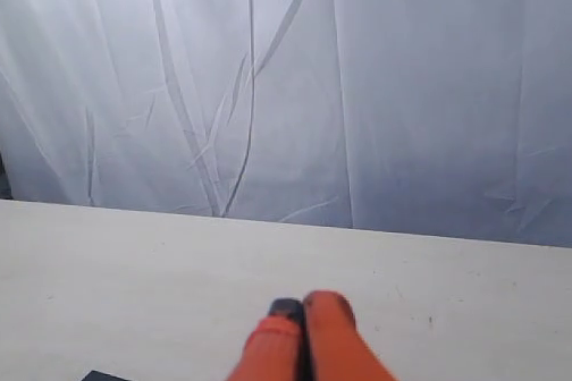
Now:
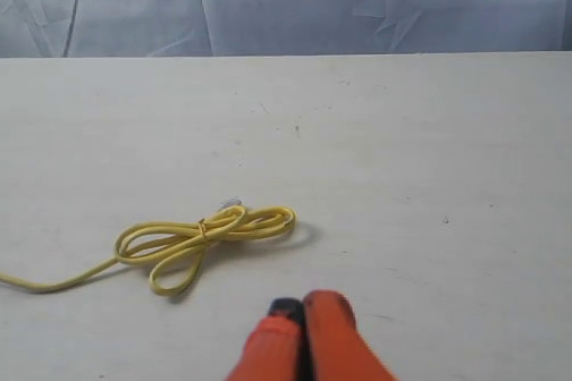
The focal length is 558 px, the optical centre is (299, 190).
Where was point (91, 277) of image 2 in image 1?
out of view
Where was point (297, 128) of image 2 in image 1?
[430, 319]
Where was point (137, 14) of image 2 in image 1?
[292, 179]
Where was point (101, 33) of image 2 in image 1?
[260, 191]
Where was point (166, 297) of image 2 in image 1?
out of view
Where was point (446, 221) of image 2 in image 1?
out of view
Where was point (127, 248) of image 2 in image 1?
out of view
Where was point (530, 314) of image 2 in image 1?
out of view
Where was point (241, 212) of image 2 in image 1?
out of view
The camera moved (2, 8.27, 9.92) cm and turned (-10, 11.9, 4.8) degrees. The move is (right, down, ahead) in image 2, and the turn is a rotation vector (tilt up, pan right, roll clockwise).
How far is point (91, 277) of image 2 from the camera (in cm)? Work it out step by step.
Match in image 1: out of view, so can't triangulate
Estimated depth ≈ 38.0 cm
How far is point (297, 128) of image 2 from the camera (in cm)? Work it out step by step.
Match in image 1: (430, 319)
Lens distortion: small
Without the rotation = (430, 319) rotated by (10, -11.9, -4.8) degrees = (316, 211)
Shift in y = 211 - 128 = 83 px
Pixels from centre = 211 - 190 = 21 px
Depth = (focal length · move down - pixels from centre · move ahead) / shift = (558 · 8.27 - 21 · 9.92) / 83 = (4614.66 - 208.32) / 83 = 4406.34 / 83 = 53.1 cm
